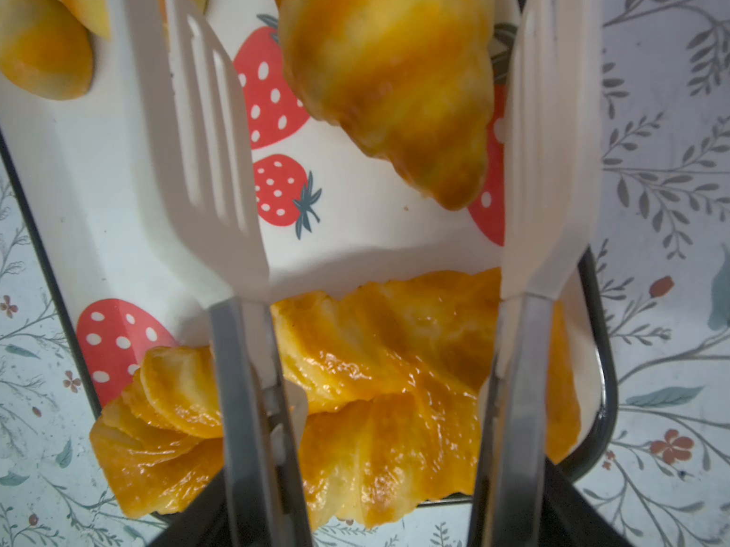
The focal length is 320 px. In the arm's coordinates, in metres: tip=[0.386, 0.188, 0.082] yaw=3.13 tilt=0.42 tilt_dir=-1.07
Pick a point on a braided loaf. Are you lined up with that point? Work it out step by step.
Braided loaf: pixel (357, 398)
Where the gripper would land: (403, 386)
Offset right in the image ≈ -0.020 m
Offset up in the image ≈ -0.009 m
Image right, in the arm's axes = (cos(yaw), sin(yaw)) = (cos(3.13), sin(3.13)) = (-1.000, 0.012)
Image up, in the arm's axes = (-sin(yaw), cos(yaw)) = (-0.012, -1.000)
Move = offset right × image right + offset up × image up = -0.020 × (-1.000, 0.012) + (-0.009) × (-0.012, -1.000) = (0.020, 0.009) m
Goal = tip + move = (0.386, 0.188) + (0.020, 0.009) = (0.406, 0.197) m
Distance to move = √(0.020² + 0.009²) = 0.022 m
Lined up (within 0.02 m)? 0.022 ≥ 0.02, so no
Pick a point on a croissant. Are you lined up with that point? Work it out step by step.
Croissant: pixel (392, 80)
Where the gripper would land: (403, 386)
Offset right in the image ≈ -0.001 m
Offset up in the image ≈ 0.101 m
Image right, in the arm's axes = (cos(yaw), sin(yaw)) = (cos(3.13), sin(3.13)) = (-1.000, 0.012)
Image up, in the arm's axes = (-sin(yaw), cos(yaw)) = (-0.012, -1.000)
Move = offset right × image right + offset up × image up = -0.001 × (-1.000, 0.012) + 0.101 × (-0.012, -1.000) = (0.000, -0.101) m
Goal = tip + move = (0.386, 0.188) + (0.000, -0.101) = (0.386, 0.087) m
Distance to move = √(0.000² + (-0.101)²) = 0.101 m
Lined up (within 0.02 m)? 0.101 ≥ 0.02, so no
